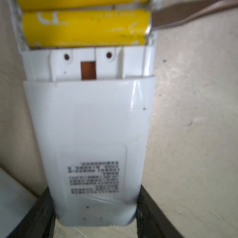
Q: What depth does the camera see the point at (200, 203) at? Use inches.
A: 4.4 in
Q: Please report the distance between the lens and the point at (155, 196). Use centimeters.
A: 10.1 cm
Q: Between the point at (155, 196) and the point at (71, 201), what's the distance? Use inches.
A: 2.4 in
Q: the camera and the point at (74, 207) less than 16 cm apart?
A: yes
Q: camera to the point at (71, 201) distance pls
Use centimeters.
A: 6.8 cm
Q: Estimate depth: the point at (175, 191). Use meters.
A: 0.101 m
